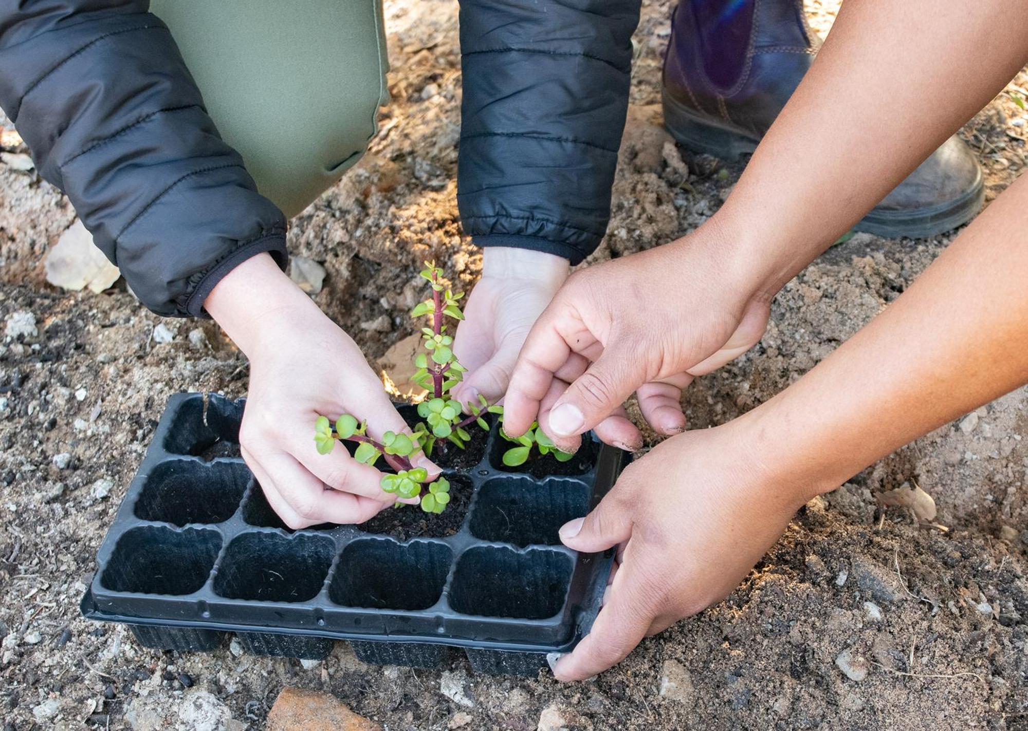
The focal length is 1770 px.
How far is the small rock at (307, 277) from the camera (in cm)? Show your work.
Endpoints: (307, 258), (308, 294)
Actual span ≈ 2.4 cm
Span in pixels = √((308 - 307)² + (294 - 258)²) = 36 px
Distance from the camera = focal length × actual span / span in pixels = 1770 × 2.4 / 36 = 118.0 cm
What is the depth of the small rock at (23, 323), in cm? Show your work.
Endpoints: (4, 329), (37, 329)
Actual span ≈ 2.1 cm
Span in pixels = 37 - 4 = 33 px
Distance from the camera = focal length × actual span / span in pixels = 1770 × 2.1 / 33 = 112.6 cm
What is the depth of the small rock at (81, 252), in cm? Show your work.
Endpoints: (63, 231), (108, 288)
Actual span ≈ 4.8 cm
Span in pixels = √((108 - 63)² + (288 - 231)²) = 73 px
Distance from the camera = focal length × actual span / span in pixels = 1770 × 4.8 / 73 = 116.4 cm
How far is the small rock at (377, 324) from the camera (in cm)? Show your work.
Endpoints: (360, 324), (391, 324)
Actual span ≈ 2.0 cm
Span in pixels = 391 - 360 = 31 px
Distance from the camera = focal length × actual span / span in pixels = 1770 × 2.0 / 31 = 114.2 cm
